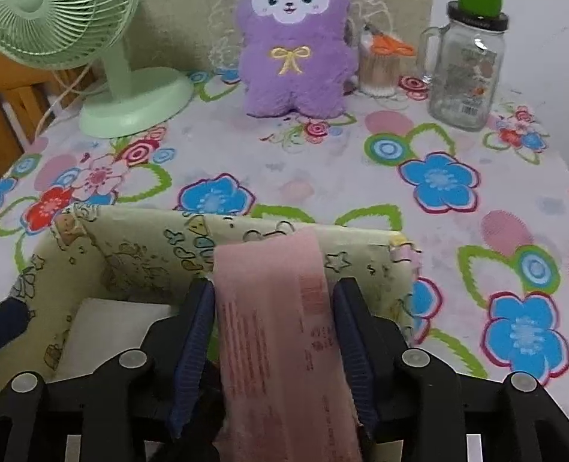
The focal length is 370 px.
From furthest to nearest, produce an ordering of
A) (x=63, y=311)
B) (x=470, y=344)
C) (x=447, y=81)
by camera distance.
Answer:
1. (x=447, y=81)
2. (x=470, y=344)
3. (x=63, y=311)

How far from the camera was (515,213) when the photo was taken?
298 millimetres

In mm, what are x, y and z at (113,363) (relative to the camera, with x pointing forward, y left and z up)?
(75, 39, -32)

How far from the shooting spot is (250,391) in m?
0.11

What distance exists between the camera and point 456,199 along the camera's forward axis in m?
0.32

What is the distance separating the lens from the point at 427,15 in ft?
1.37

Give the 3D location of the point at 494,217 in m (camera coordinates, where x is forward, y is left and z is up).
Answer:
(0.297, -0.190, 0.008)

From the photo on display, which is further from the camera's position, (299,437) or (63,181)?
(63,181)

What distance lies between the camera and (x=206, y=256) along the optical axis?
7.76 inches

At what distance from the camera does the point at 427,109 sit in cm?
41.4

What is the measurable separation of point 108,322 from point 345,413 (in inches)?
5.42

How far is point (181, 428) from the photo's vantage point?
70 mm

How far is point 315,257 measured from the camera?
0.419 ft

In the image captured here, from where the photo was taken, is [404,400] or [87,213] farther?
[87,213]

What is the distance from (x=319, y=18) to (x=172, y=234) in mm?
309

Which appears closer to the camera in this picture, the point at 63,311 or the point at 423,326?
the point at 63,311

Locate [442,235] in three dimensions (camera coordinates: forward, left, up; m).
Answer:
(0.290, -0.132, -0.006)

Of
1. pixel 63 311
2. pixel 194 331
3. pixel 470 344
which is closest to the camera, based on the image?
pixel 194 331

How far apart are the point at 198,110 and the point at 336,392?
1.364 ft

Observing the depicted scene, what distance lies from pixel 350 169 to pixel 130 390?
12.30 inches

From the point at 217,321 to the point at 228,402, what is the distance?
2.7 centimetres

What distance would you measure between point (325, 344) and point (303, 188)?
23.9cm

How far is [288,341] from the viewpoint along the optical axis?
11.2cm
